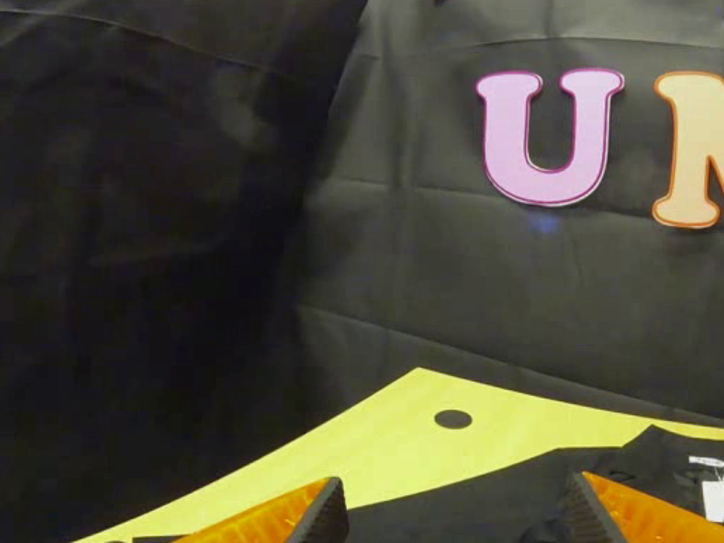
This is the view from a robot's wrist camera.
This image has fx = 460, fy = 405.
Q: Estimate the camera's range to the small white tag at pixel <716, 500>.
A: 30.1 cm
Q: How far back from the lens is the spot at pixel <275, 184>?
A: 91.1 cm
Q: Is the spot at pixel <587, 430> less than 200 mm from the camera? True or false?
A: False
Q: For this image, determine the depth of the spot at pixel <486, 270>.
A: 84.7 cm
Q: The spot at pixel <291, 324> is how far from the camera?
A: 107.7 cm
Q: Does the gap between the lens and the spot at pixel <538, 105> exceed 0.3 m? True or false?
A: True
